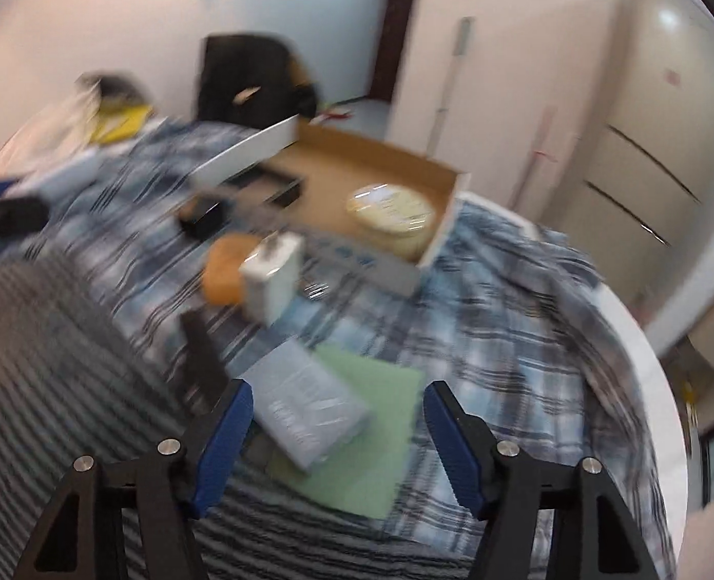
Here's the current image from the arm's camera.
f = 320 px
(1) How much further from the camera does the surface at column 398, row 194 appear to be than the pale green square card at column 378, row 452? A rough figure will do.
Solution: 11 cm
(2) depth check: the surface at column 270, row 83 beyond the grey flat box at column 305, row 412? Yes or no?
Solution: yes
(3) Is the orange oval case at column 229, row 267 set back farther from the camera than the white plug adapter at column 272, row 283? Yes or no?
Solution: yes
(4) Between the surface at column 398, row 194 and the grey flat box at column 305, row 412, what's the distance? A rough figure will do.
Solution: 20 cm
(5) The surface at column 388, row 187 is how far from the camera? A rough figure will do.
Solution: 27 cm
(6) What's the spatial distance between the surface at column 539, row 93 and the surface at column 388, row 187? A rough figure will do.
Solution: 148 cm
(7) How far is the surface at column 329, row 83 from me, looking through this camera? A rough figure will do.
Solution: 297 cm
